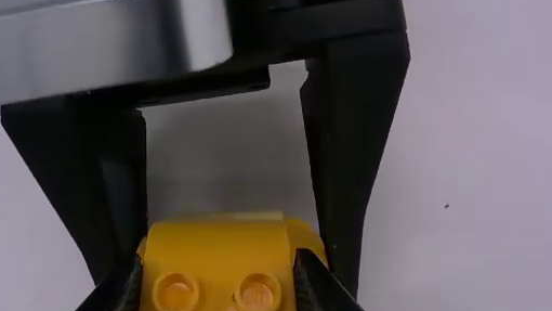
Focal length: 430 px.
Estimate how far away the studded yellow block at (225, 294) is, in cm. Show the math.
True span ~ 3.1 cm
Opposite edges: (142, 294), (293, 294)
Span in pixels = 293 - 142 = 151 px
Depth = focal length * true span / span in pixels = 430 * 3.1 / 151 = 8.8 cm
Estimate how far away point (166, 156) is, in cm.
17.3
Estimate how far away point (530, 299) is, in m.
0.129
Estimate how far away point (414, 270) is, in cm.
13.7
